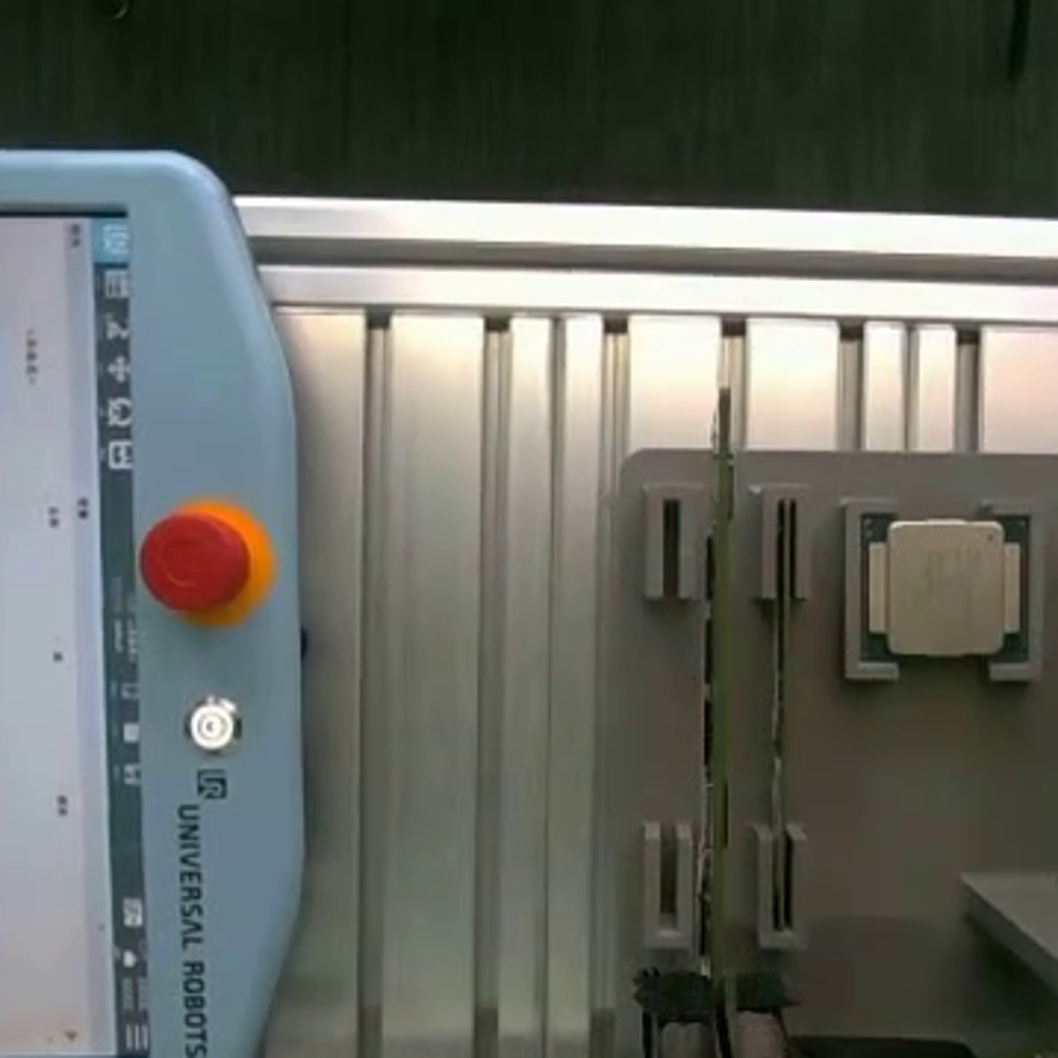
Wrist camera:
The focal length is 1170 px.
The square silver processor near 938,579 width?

It's about 4.7 cm across.

